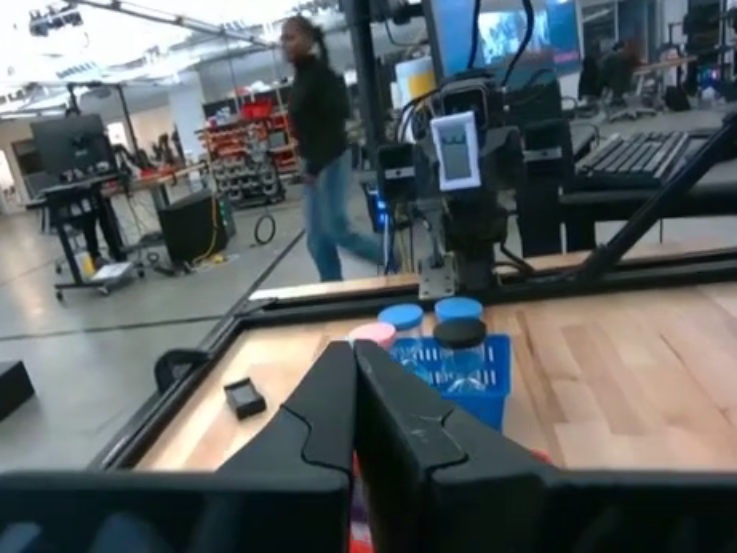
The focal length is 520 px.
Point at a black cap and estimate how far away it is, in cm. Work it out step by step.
Pixel: (458, 334)
Edge pixels: (434, 334), (485, 334)
Size in pixels = 485 - 434 = 51 px
Physical size: about 4.2 cm
Distance from the camera = focal length * physical size / size in pixels = 520 * 4.2 / 51 = 42.8 cm
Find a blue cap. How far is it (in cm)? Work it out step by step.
Pixel: (402, 315)
Edge pixels: (378, 317), (422, 317)
Size in pixels = 422 - 378 = 44 px
Physical size: about 4.3 cm
Distance from the camera = focal length * physical size / size in pixels = 520 * 4.3 / 44 = 50.8 cm
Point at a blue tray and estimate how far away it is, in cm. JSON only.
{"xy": [483, 401], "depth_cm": 43.4}
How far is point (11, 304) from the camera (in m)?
4.67
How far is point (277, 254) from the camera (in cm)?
447.0
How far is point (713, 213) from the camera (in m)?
0.83
